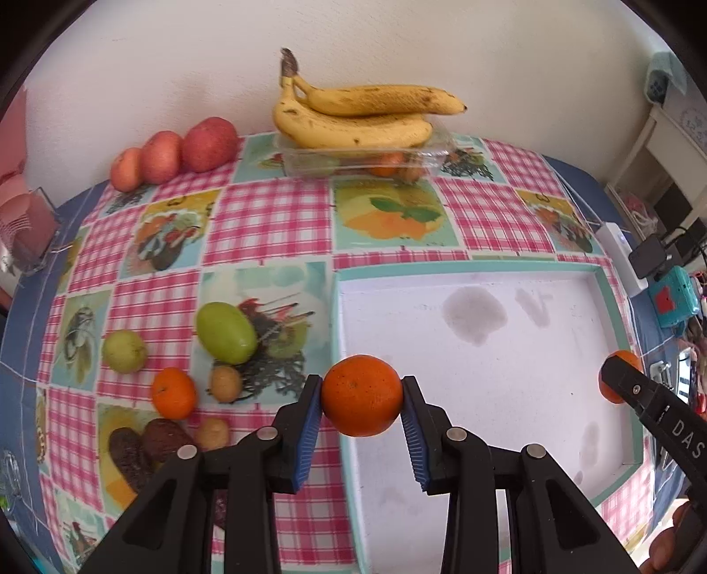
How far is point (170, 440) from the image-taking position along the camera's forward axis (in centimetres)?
13.8

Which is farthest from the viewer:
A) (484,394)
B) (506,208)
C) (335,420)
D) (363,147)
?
(506,208)

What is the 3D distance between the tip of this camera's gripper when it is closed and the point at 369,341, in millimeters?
66

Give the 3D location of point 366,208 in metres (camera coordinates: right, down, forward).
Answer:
(0.008, -0.099, 0.250)

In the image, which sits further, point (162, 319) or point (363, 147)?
point (363, 147)

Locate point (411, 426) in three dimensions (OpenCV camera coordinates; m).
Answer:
(0.020, 0.043, 0.093)

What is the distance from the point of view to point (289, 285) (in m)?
0.21

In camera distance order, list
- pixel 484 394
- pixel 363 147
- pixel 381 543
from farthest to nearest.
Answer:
pixel 363 147
pixel 484 394
pixel 381 543

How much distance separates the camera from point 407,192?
0.27 meters

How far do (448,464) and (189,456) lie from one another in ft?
0.25

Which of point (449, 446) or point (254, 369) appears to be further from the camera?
point (254, 369)

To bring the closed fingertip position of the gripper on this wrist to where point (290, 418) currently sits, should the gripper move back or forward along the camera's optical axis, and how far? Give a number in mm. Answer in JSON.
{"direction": "back", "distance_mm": 45}

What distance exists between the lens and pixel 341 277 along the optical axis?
19.1cm

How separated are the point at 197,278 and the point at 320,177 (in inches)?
6.41

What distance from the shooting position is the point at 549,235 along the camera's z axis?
0.25 metres

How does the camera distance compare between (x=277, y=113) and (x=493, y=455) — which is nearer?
(x=493, y=455)

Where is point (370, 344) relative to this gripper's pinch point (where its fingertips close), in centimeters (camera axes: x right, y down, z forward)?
(0.9, -1.1, 6.3)

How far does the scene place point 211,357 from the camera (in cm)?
18.8

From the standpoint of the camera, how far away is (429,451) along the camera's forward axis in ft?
0.23

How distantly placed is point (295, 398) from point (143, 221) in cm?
28.0

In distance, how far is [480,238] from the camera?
0.784 ft

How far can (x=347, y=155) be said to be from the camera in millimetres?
222

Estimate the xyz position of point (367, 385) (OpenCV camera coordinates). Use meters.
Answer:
(0.004, 0.029, 0.102)

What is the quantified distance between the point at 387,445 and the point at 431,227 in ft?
0.63

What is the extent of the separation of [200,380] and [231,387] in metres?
0.04

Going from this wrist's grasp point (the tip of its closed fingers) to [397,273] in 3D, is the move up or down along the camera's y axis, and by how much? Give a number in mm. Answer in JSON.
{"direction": "up", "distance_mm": 62}
